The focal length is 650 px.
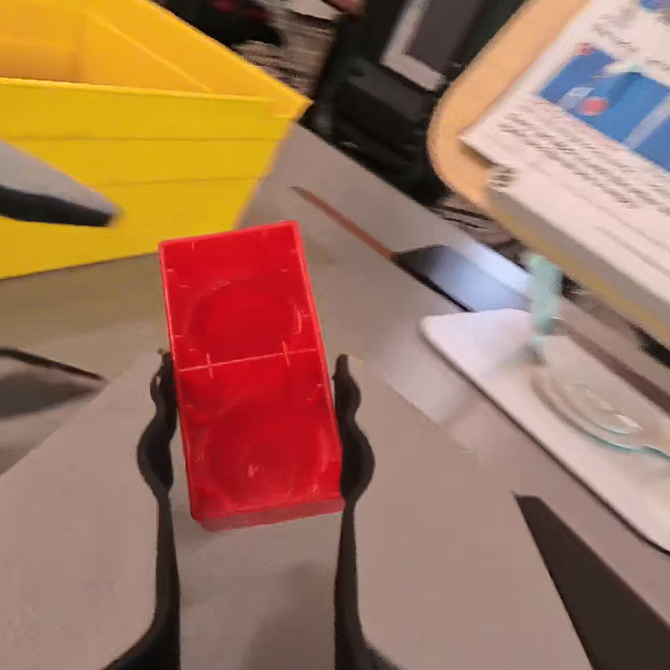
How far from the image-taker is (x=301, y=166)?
2.222ft

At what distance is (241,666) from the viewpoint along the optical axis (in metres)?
0.200

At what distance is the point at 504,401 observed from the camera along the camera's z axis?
43.0 cm

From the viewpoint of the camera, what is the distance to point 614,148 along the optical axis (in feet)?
1.237

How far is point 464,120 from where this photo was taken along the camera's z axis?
1.369ft

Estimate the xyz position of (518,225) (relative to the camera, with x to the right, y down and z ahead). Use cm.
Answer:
(9.5, -5.4, 38.0)

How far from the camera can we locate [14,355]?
0.139 m

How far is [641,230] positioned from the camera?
0.354 meters

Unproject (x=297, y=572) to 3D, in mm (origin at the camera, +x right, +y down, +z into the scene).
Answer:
(-16, 95, 244)

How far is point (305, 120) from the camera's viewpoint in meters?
3.072

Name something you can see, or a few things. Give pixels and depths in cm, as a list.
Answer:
- yellow box (71, 117): 28.5 cm
- red block (251, 376): 13.1 cm
- white stand (601, 434): 44.1 cm
